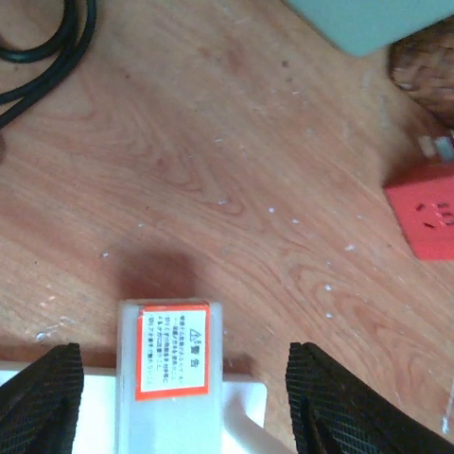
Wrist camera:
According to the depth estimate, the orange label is 0.17 m from the camera.
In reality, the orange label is 0.03 m wide.
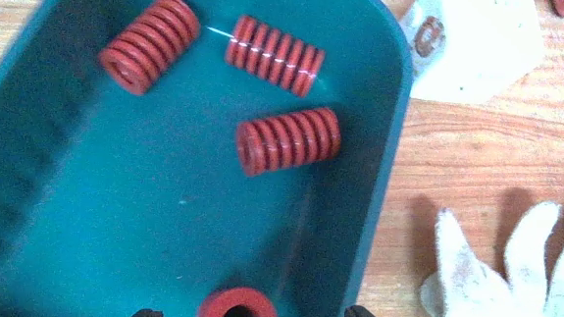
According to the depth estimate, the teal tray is 0.20 m from the camera.
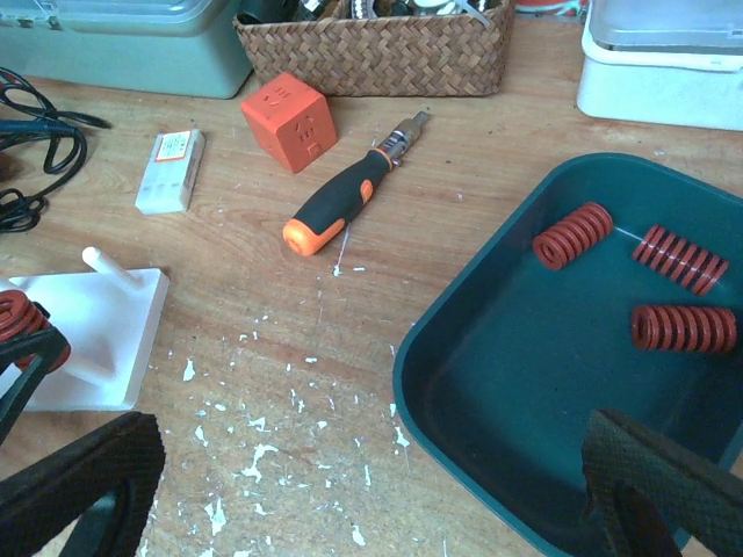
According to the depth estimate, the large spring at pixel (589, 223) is 0.33 m from the camera.
